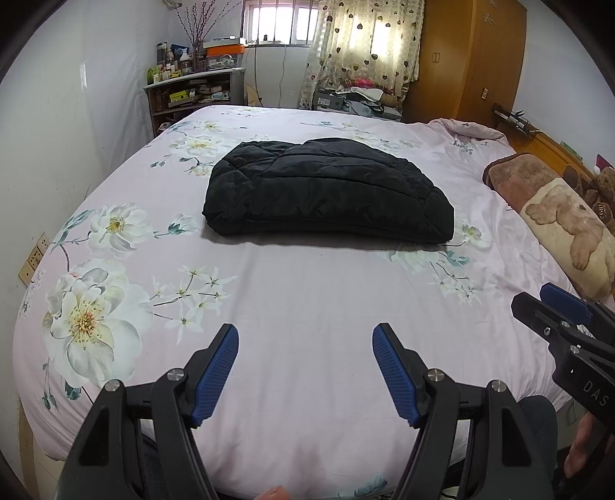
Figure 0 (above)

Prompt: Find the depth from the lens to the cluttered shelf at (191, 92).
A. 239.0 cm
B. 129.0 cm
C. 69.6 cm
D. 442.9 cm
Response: B

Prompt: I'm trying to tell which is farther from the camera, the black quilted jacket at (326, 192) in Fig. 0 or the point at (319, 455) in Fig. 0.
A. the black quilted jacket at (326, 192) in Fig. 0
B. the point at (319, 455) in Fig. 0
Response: A

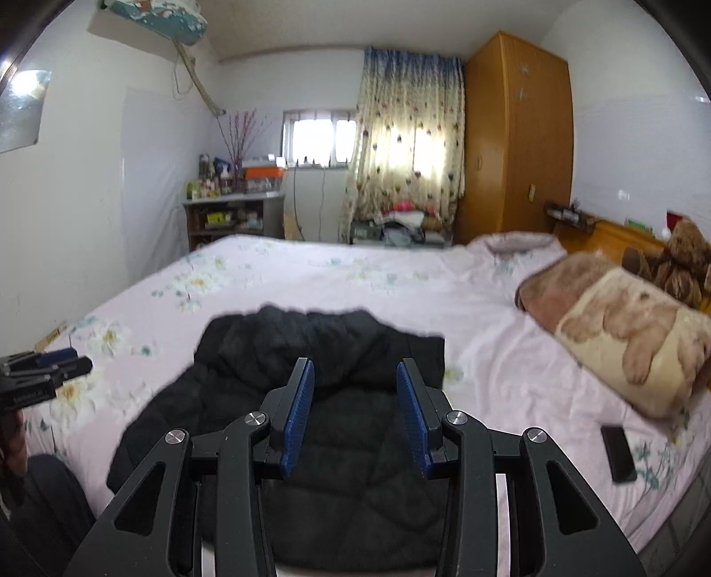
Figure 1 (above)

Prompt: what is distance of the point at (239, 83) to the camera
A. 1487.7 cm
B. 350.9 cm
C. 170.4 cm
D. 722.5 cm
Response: C

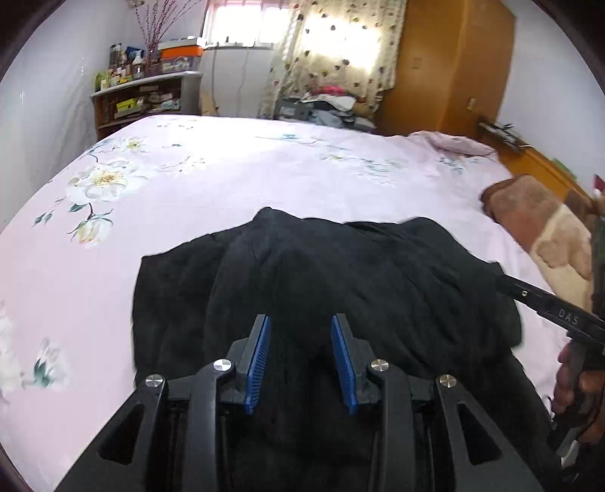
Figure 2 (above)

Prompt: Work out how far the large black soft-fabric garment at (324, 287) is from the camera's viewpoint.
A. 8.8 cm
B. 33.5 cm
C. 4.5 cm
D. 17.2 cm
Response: D

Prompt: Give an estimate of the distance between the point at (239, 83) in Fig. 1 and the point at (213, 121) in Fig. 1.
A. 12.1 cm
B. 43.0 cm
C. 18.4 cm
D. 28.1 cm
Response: B

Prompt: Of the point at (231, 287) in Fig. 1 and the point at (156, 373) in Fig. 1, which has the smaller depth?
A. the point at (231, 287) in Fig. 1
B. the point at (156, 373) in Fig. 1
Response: B

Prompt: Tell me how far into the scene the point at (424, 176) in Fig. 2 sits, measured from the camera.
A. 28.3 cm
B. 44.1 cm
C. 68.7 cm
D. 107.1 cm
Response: C

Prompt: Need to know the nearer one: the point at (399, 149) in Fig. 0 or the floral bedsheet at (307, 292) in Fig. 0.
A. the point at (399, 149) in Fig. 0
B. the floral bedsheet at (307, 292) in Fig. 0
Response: B

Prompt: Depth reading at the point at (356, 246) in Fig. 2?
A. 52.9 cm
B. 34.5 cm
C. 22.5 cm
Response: C

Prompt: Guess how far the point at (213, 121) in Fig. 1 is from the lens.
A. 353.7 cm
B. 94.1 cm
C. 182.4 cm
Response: C

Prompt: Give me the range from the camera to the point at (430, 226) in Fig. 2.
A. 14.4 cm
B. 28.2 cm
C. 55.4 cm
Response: B

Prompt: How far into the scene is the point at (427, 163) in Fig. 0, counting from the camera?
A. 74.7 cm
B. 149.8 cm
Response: A

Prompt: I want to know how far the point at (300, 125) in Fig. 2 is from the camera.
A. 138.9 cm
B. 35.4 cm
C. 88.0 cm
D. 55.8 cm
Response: C

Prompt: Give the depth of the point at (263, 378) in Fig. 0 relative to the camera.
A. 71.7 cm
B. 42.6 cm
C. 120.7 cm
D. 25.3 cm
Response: D

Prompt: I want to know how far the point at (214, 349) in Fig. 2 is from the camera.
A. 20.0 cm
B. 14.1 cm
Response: B

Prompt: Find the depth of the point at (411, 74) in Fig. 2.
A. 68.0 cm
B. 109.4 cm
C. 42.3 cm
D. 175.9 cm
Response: B

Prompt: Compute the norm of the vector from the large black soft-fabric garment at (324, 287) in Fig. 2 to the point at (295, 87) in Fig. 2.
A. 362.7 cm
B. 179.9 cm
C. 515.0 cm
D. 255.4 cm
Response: B

